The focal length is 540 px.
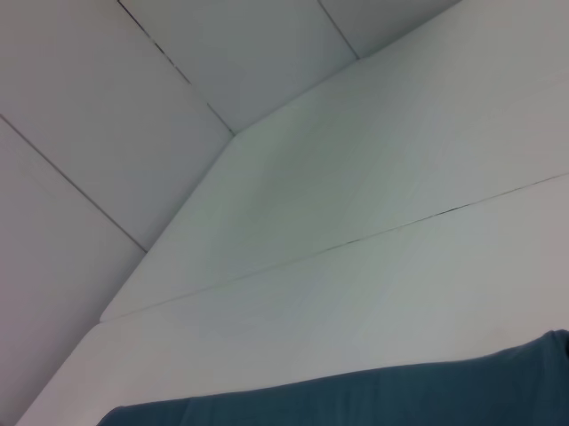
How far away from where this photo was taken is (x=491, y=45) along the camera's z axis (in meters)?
0.74

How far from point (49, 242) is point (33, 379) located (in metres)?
0.24

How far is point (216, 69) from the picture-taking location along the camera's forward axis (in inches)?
48.51

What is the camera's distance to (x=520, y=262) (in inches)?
15.73

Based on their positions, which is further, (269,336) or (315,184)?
(315,184)

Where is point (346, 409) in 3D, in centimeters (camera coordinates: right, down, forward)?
(3.8, 13.0, 36.4)

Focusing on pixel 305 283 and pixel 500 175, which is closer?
pixel 500 175

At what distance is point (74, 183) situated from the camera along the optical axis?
41.32 inches

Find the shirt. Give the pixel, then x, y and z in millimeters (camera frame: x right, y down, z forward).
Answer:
[356, 400], at (44, 123, 359)

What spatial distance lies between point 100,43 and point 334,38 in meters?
0.49

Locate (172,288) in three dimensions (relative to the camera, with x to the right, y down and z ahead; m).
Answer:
(-0.185, 0.115, 0.851)

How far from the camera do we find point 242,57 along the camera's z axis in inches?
46.79

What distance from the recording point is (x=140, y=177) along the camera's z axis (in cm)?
115.2

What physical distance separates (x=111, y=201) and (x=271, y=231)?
47.6cm

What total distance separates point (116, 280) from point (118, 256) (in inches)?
1.92

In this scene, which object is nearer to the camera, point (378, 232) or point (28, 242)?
point (378, 232)

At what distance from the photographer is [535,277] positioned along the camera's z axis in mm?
379

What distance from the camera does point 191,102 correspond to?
1.28 meters
